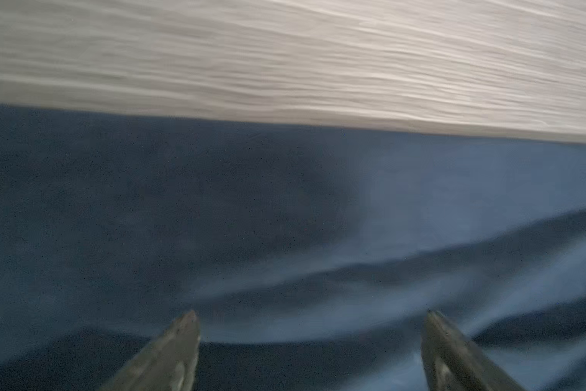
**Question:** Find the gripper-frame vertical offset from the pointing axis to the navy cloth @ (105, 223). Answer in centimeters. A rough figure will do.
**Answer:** Up: 3 cm

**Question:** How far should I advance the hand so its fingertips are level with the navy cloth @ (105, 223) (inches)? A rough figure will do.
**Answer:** Roughly 1 in

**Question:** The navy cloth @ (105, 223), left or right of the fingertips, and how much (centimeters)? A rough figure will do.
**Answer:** Left: 8 cm

